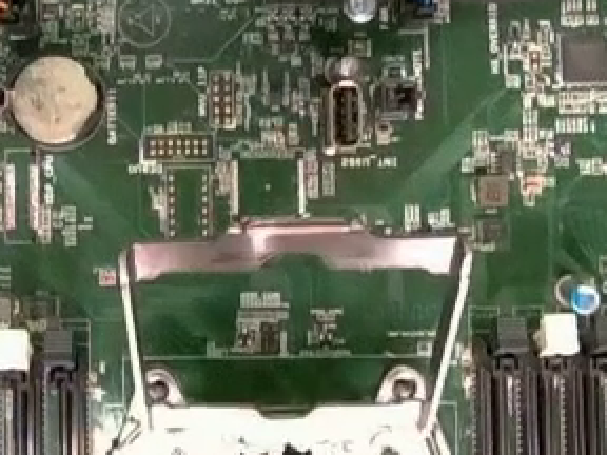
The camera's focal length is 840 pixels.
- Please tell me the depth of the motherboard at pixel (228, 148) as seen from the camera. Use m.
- About 0.192 m
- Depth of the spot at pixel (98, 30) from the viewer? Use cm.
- About 18.8 cm
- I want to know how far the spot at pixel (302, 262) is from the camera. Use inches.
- About 7.6 in
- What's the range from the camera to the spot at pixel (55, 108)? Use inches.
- About 7.2 in
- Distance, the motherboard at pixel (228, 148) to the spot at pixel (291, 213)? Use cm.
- About 2.1 cm
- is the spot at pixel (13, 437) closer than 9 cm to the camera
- No
